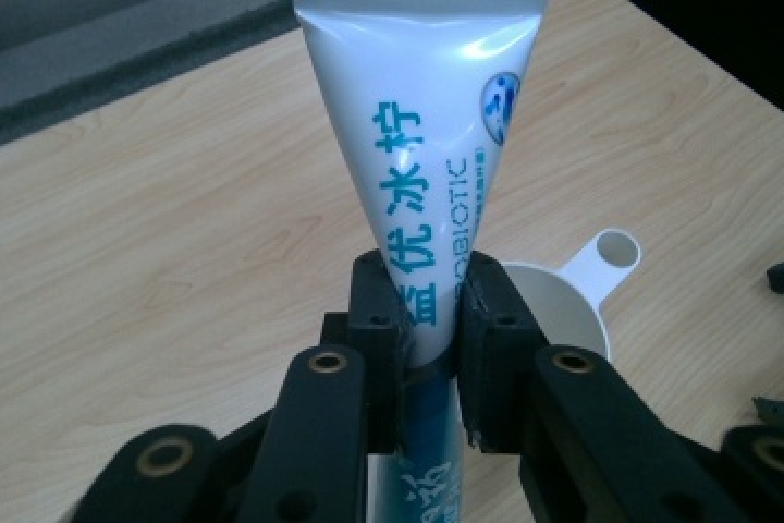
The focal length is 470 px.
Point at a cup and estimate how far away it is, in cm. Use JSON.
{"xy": [565, 293], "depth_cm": 21.4}
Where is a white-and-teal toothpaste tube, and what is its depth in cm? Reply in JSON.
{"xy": [421, 62], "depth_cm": 7.0}
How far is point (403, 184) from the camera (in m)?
0.075
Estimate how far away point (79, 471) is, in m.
0.262
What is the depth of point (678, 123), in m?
0.390
